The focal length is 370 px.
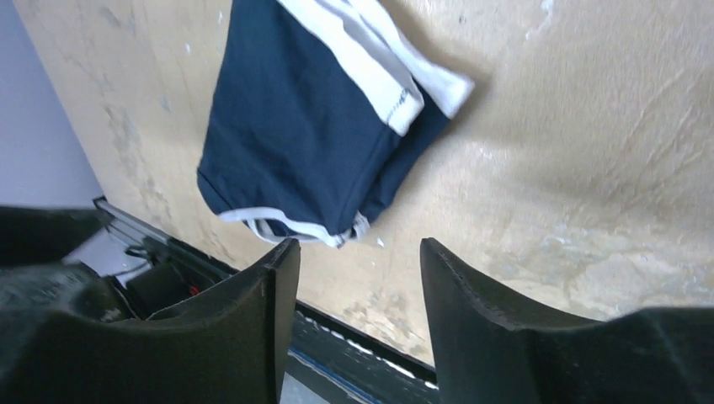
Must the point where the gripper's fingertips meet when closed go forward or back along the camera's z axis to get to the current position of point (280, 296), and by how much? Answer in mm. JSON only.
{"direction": "back", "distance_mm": 39}

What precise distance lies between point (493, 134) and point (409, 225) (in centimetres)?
7.7

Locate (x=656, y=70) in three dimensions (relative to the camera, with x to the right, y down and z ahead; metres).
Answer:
(0.098, -0.046, 0.121)

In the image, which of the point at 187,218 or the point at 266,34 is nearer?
the point at 266,34

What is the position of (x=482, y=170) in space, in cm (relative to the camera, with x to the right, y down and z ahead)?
(5.7, -1.8, 17.6)

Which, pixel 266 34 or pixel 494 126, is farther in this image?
pixel 266 34

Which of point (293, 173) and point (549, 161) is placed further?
point (293, 173)

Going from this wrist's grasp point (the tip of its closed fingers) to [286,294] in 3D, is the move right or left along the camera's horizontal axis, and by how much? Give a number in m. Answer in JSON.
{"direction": "left", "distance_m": 0.024}

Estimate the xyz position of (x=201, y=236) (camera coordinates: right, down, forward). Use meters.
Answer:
(-0.191, 0.033, 0.428)

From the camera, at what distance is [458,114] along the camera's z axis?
0.561ft

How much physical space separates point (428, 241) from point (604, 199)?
0.077 metres

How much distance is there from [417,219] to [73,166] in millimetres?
658

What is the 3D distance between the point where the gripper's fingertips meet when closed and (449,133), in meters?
0.073

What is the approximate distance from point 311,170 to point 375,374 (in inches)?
7.33

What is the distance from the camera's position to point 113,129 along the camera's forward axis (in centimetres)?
45.7

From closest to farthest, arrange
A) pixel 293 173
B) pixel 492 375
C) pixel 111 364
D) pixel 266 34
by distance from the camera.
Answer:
pixel 111 364, pixel 492 375, pixel 266 34, pixel 293 173

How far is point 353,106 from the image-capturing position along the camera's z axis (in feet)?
0.636

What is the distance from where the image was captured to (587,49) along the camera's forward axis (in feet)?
0.427

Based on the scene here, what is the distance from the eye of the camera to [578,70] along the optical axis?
135mm

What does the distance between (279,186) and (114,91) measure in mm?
285

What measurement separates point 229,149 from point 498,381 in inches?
10.29

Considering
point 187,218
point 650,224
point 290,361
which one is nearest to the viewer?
point 650,224

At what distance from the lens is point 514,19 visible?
140 mm

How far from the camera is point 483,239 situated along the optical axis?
0.192m

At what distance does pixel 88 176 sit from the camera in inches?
24.89

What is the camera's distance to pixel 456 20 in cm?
15.3

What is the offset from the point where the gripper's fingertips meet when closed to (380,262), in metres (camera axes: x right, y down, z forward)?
(0.013, 0.022, 0.101)
